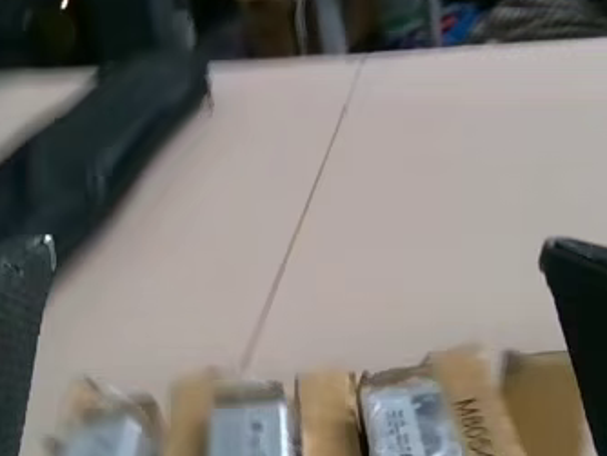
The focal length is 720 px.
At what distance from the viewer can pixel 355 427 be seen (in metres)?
0.230

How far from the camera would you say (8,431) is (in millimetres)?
81

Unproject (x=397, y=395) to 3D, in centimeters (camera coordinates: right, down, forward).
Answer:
(2.9, 5.2, 22.9)

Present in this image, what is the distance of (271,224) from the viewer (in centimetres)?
41.5

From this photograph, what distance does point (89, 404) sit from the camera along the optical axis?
0.814ft

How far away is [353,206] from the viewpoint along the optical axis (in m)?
0.421

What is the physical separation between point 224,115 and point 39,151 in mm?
160

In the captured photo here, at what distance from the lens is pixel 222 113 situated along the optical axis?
56.7 cm

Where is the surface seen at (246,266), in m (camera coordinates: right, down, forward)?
(-0.031, 0.020, 0.382)

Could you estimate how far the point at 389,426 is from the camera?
0.219 meters

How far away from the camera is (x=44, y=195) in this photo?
0.396 m

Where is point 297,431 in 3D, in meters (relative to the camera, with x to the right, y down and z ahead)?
(-0.002, 0.062, 0.221)

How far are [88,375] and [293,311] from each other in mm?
99

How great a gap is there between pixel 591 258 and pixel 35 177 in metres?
0.381

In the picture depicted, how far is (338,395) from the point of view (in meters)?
0.241

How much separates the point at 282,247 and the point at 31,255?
0.994ft

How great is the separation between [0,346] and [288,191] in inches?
14.60
